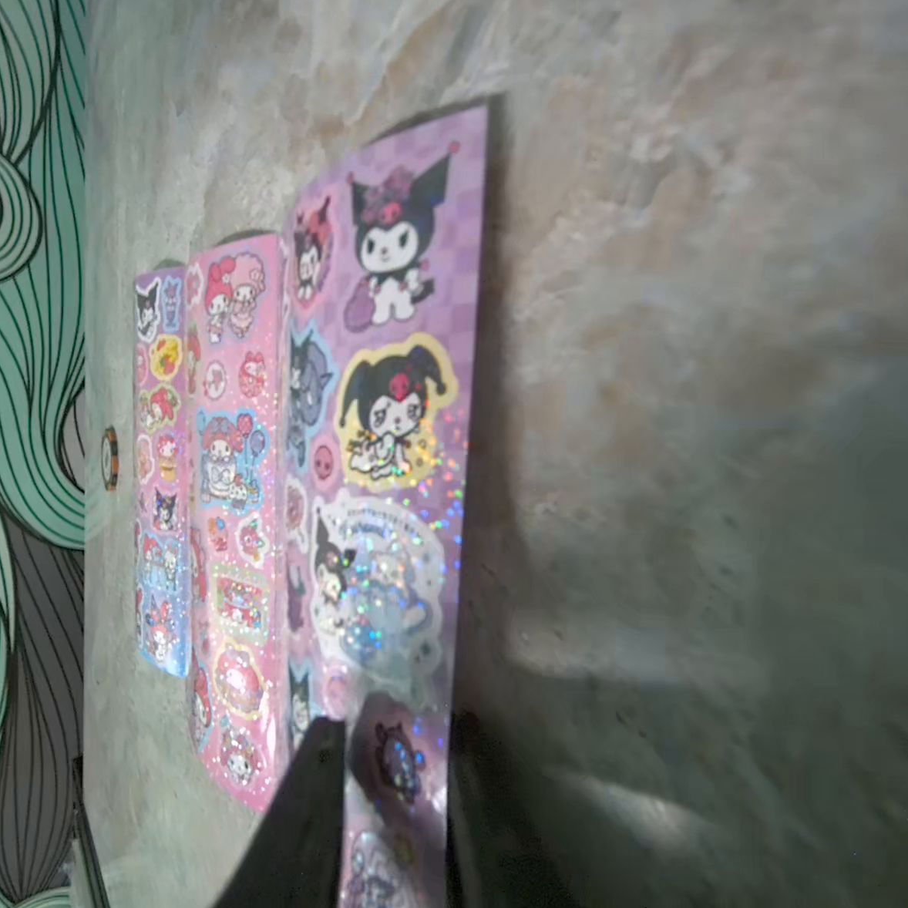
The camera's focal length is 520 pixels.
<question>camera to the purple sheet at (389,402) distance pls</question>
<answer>About 8.7 cm</answer>
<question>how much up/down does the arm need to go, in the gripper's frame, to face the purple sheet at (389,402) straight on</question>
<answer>5.5 cm up</answer>
